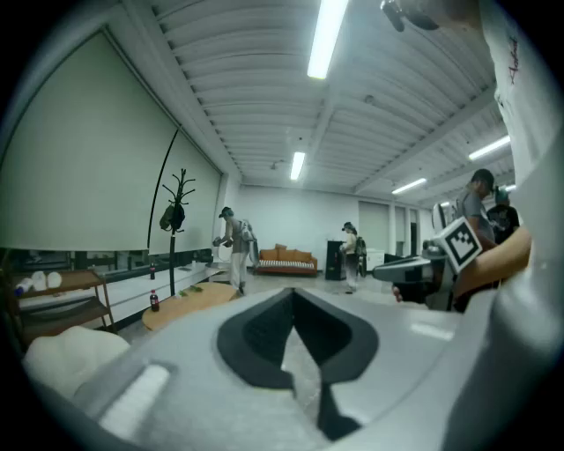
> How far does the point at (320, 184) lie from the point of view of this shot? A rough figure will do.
It's 168 in away.
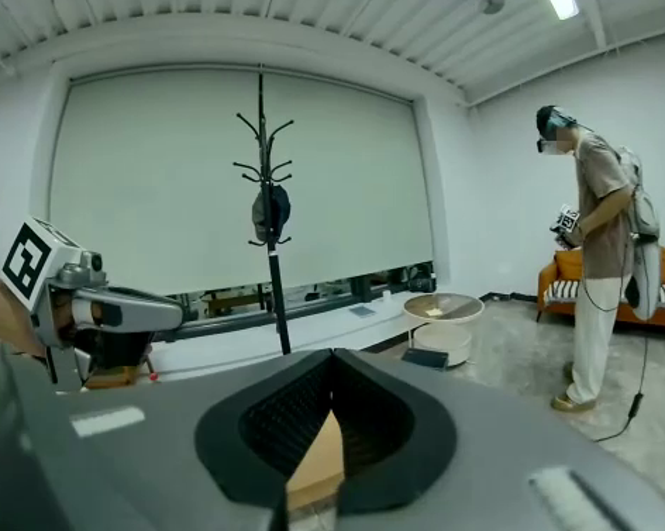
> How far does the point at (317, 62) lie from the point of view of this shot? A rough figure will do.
It's 56 in away.
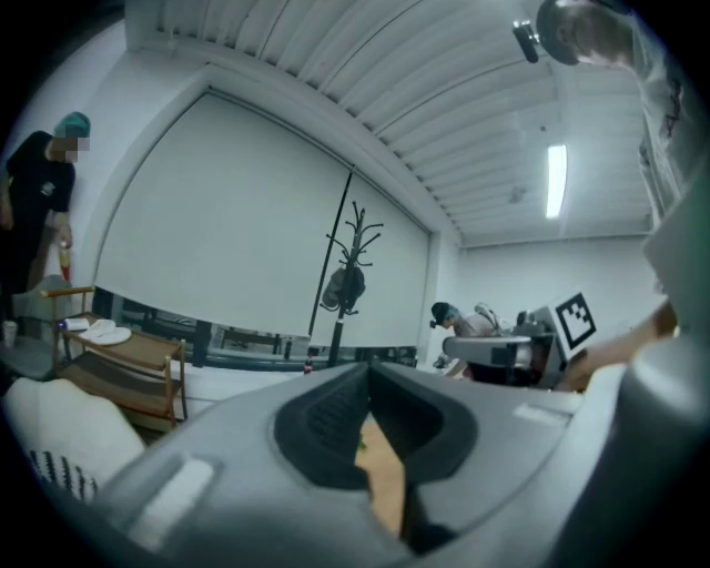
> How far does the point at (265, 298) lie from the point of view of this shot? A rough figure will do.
It's 45 in away.
